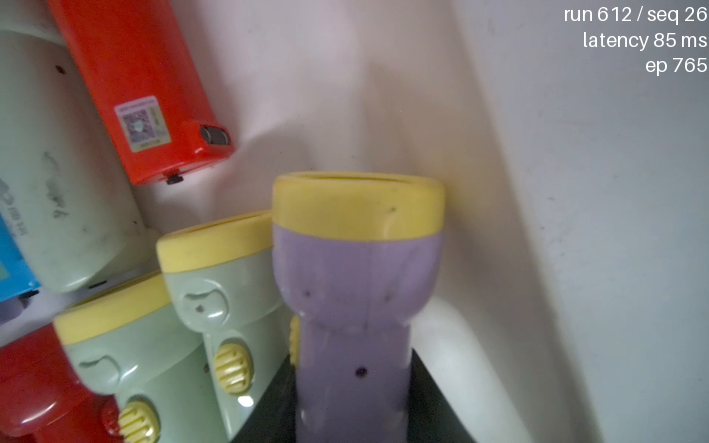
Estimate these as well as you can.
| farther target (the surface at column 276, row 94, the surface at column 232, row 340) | The surface at column 276, row 94 |
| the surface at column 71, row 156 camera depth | 91 mm |
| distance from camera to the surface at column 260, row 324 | 86 mm |
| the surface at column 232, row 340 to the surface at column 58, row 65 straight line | 114 mm |
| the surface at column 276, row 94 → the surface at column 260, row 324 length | 89 mm |
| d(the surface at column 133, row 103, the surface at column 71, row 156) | 32 mm |
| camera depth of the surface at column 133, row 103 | 87 mm |
